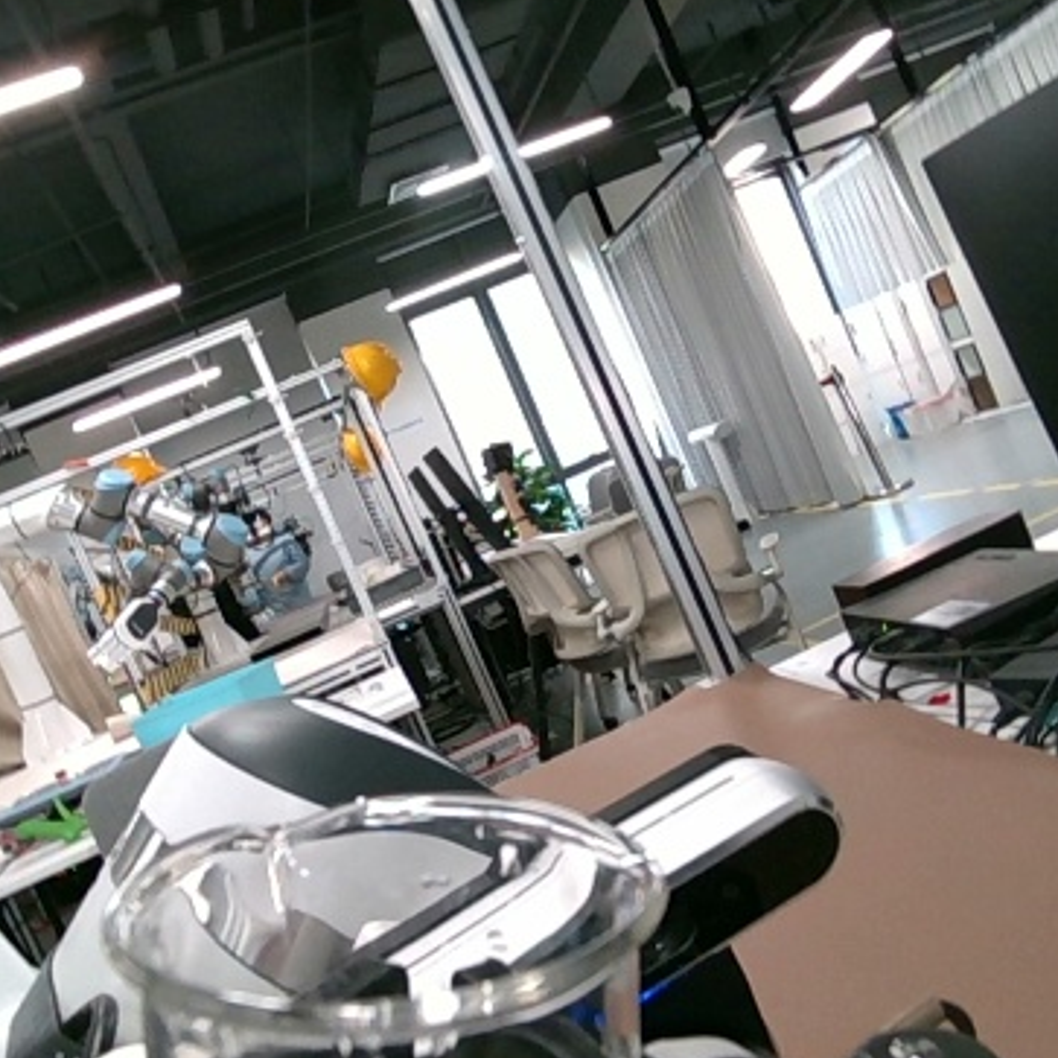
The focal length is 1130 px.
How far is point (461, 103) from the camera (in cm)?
132.3
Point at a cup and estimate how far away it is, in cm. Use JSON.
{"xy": [394, 1041], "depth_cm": 9.7}
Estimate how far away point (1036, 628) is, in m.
0.999
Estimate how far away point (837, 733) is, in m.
1.025
